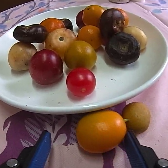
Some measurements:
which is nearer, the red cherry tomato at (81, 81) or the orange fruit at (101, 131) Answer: The orange fruit
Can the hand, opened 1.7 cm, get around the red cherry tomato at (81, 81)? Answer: No
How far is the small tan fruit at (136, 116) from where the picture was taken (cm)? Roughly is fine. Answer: 12 cm
